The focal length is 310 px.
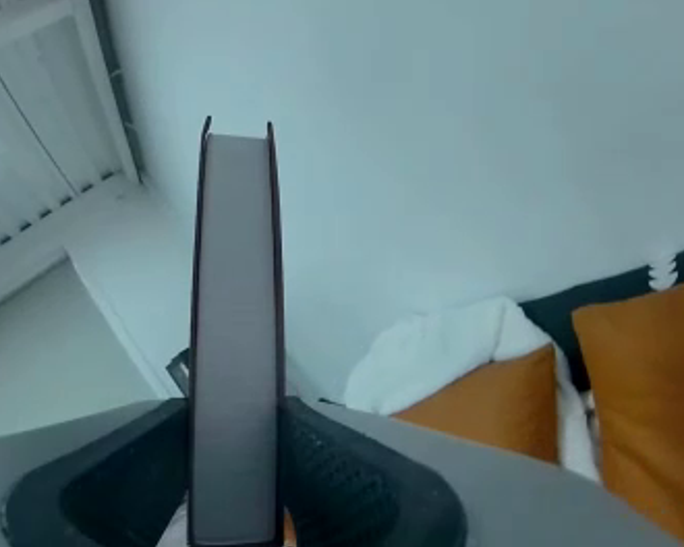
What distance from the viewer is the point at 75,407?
1933 mm

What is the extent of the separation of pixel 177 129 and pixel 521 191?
151.3 centimetres

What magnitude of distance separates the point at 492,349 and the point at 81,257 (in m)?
2.911

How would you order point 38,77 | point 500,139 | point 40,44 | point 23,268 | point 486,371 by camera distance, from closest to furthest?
point 500,139 < point 486,371 < point 40,44 < point 38,77 < point 23,268

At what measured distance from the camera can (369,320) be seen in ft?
3.823

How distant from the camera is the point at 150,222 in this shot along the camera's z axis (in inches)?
94.85

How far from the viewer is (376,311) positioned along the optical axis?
3.625 feet

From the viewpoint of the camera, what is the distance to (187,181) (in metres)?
1.707

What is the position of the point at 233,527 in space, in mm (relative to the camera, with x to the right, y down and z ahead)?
(-31, 91, 91)

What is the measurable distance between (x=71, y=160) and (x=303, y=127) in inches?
90.75

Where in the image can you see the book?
(235, 322)

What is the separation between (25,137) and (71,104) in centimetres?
40.6

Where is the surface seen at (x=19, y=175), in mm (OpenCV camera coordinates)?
(-2294, -715, 1403)

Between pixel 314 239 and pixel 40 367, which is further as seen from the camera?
pixel 40 367

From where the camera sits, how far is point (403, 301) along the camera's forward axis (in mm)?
959

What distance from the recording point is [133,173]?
2295 millimetres

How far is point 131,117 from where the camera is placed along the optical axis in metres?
1.778

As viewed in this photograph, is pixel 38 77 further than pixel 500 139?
Yes
